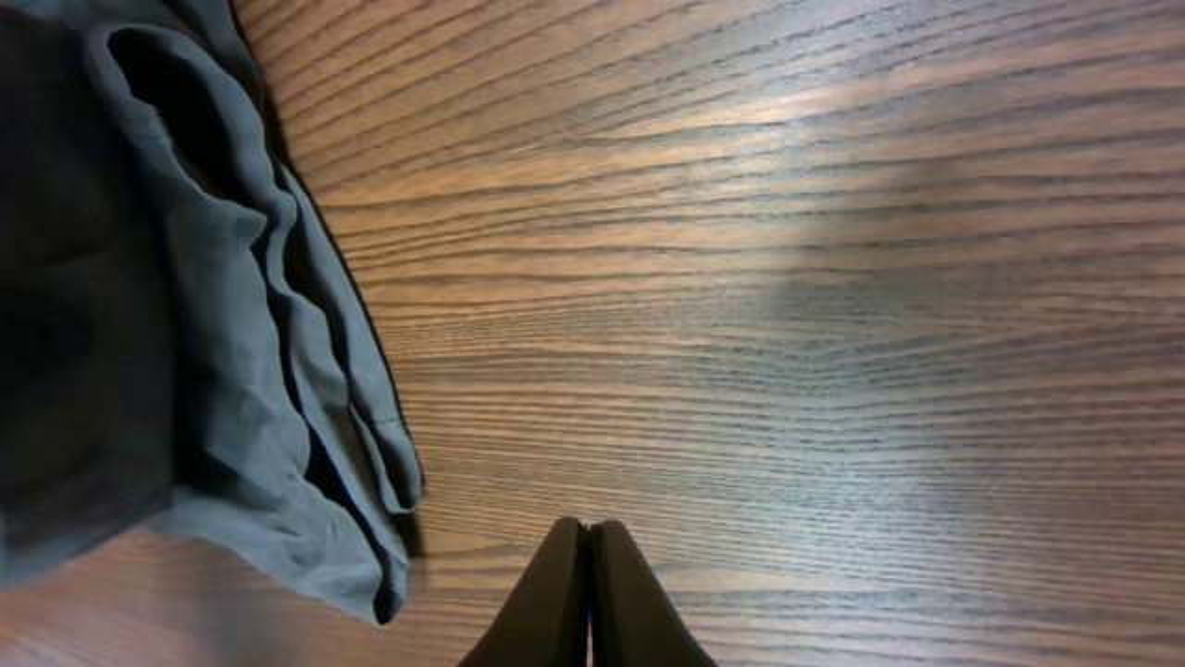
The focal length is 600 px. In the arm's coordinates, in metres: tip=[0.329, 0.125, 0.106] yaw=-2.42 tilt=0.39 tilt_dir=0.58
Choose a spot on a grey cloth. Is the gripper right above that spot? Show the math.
Grey cloth: at (299, 465)
Going straight down, the gripper lands at: (723, 319)
Gap right in the picture: about -0.190 m
Gap up in the picture: about -0.098 m
Picture right, in the arm's axes = (cos(yaw), sin(yaw)) = (cos(-2.42), sin(-2.42)) = (-0.751, -0.661)
Picture up, in the arm's axes = (-sin(yaw), cos(yaw)) = (0.661, -0.751)
Move = gap right * picture right + gap up * picture up = -0.190 * (-0.751, -0.661) + (-0.098) * (0.661, -0.751) = (0.078, 0.199) m
Goal = tip + move = (0.329, 0.125) + (0.078, 0.199) = (0.407, 0.324) m
Distance to move = sqrt(0.078^2 + 0.199^2) = 0.214 m
Lined up (within 0.02 m)? 0.214 >= 0.02, so no
